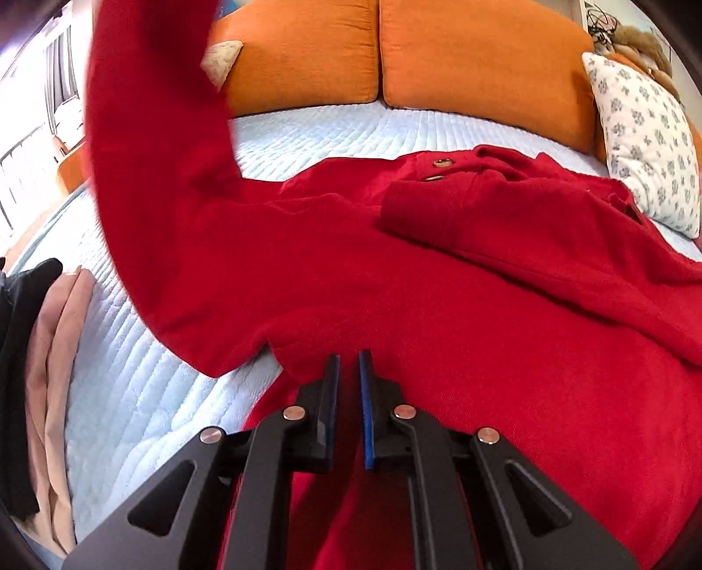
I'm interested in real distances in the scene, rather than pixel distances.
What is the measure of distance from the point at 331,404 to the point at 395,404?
0.069ft

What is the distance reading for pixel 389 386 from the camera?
9.2 centimetres

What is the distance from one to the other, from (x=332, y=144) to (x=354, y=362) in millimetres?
354

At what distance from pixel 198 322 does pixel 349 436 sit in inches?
3.98

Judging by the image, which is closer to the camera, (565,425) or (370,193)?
(565,425)

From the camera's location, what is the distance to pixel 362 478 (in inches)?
3.37

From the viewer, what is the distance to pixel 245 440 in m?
0.07

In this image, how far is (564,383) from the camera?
0.09 m

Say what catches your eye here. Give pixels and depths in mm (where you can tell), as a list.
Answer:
- pale blue bedspread [132, 394]: 119 mm
- raised red sleeve [148, 176]

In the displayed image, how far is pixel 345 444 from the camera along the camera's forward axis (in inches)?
3.77

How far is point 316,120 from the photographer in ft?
1.59

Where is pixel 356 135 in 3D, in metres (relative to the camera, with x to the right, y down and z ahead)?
(0.008, -0.258, 0.394)

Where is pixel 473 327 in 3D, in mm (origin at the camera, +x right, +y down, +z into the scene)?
(60, 18, 123)

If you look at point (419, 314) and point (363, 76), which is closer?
point (419, 314)

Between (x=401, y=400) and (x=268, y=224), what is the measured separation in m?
0.13

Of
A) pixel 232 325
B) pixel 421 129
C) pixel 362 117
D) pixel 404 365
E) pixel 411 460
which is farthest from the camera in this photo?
pixel 362 117

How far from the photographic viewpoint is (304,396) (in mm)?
86

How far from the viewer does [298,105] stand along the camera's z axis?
1.882 ft
